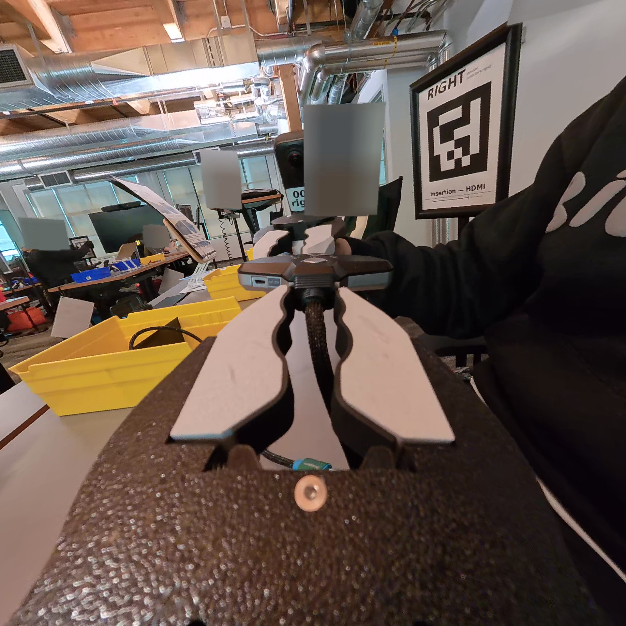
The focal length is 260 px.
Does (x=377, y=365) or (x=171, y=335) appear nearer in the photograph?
(x=377, y=365)

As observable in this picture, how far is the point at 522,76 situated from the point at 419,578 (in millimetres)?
3473

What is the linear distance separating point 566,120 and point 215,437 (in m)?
3.05

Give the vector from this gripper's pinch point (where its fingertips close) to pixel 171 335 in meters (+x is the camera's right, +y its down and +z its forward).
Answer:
(-0.290, 0.058, 0.397)

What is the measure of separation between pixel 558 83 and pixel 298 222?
295.8 centimetres

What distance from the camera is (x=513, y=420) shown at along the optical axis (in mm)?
289

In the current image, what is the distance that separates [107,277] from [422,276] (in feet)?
11.32

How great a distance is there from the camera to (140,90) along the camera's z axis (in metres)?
2.95

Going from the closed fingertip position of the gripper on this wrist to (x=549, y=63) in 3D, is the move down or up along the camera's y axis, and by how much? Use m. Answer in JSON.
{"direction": "up", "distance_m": 1.889}

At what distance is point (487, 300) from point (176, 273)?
4.42 m

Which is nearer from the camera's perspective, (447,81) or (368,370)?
(368,370)

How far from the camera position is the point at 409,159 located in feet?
11.95

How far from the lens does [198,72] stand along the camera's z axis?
9.348 feet

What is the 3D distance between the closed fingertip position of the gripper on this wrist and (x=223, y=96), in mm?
5820

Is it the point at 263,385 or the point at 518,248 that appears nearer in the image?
the point at 263,385

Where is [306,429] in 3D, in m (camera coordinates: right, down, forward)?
(-0.008, 0.139, 0.314)

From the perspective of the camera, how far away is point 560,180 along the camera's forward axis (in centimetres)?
27.6

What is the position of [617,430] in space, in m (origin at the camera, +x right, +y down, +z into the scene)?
(0.217, 0.084, 0.188)

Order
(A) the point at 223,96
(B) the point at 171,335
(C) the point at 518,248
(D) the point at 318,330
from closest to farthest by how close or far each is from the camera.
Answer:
(D) the point at 318,330 < (C) the point at 518,248 < (B) the point at 171,335 < (A) the point at 223,96

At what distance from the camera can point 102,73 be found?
8.786 feet

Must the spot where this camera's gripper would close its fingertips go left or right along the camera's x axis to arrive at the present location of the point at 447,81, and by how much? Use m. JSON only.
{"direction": "right", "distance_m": 0.283}

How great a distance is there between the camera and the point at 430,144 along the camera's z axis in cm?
63.8

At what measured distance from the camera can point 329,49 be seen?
274.4 cm

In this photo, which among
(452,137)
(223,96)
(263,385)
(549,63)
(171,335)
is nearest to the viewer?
(263,385)

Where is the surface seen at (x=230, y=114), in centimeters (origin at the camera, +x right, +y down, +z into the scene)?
(-151.2, -360.9, 478.6)

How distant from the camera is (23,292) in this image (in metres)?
4.00

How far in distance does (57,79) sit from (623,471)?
14.577 feet
